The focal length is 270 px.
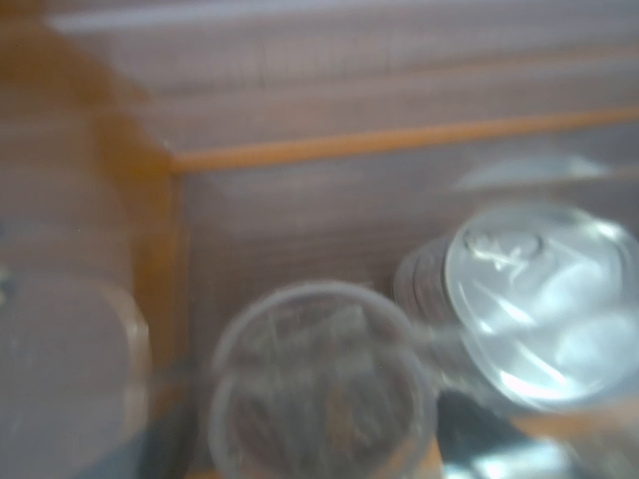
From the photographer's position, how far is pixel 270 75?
207 mm

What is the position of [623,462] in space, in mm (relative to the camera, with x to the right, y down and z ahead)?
(169, 117, 156)

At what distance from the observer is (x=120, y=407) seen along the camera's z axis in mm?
150

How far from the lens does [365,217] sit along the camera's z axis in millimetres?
181

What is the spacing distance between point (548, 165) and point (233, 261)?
0.230m

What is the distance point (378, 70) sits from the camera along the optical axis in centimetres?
21.2

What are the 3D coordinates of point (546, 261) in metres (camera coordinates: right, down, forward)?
(0.083, 0.008, 0.102)

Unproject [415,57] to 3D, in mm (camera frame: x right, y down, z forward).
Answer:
(77, -137, 217)

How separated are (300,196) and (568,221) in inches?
5.32

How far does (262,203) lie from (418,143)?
119mm

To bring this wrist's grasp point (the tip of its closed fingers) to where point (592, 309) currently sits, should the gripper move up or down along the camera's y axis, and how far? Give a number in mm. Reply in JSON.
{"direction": "up", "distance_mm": 26}

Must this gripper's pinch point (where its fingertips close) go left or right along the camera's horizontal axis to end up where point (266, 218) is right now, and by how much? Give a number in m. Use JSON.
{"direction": "left", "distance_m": 0.033}

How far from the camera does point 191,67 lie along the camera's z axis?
0.206 m

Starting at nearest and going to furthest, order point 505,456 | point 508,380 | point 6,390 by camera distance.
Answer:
point 505,456, point 508,380, point 6,390

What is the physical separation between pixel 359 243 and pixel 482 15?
218 mm

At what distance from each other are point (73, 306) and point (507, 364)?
22.6 cm

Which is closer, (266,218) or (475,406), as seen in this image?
(475,406)

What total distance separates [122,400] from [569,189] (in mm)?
313

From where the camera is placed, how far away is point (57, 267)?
0.546 ft

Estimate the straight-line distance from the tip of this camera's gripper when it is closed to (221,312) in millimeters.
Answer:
88

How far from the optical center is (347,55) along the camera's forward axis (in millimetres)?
214

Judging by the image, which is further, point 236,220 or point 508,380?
point 236,220

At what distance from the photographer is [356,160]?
0.192 m

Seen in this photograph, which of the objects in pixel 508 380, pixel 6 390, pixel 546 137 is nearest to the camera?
pixel 508 380

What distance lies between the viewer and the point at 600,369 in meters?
0.094

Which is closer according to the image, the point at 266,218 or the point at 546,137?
the point at 266,218

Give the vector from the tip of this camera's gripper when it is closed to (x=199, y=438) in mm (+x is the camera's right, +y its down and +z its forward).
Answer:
(-57, 43, 37)
